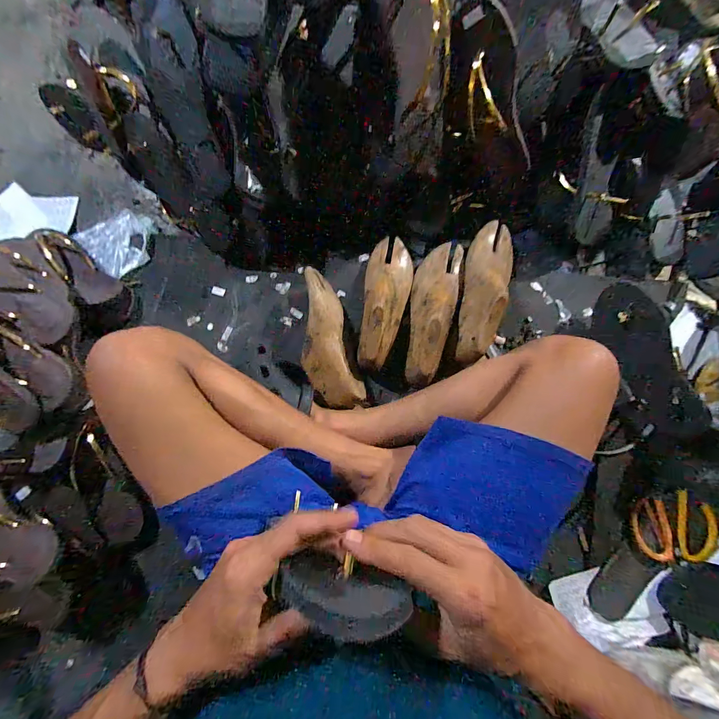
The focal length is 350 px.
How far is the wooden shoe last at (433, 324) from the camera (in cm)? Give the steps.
Edges: (443, 243), (418, 387)
Real span ≈ 23.7 cm
Span in the image = sqrt((443 - 418)^2 + (387 - 243)^2) = 146 px
Depth = focal length * real span / span in the image = 350 * 23.7 / 146 = 56.8 cm
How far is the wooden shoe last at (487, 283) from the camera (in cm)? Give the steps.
Edges: (493, 220), (475, 361)
Real span ≈ 22.6 cm
Span in the image = sqrt((493 - 475)^2 + (361 - 220)^2) = 142 px
Depth = focal length * real span / span in the image = 350 * 22.6 / 142 = 55.7 cm
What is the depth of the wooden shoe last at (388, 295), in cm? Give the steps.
Edges: (394, 238), (378, 369)
Real span ≈ 21.6 cm
Span in the image = sqrt((394 - 378)^2 + (369 - 238)^2) = 132 px
Depth = focal length * real span / span in the image = 350 * 21.6 / 132 = 57.3 cm
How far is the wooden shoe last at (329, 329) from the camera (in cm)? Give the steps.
Edges: (306, 267), (346, 408)
Real span ≈ 24.4 cm
Span in the image = sqrt((346 - 306)^2 + (408 - 267)^2) = 147 px
Depth = focal length * real span / span in the image = 350 * 24.4 / 147 = 58.1 cm
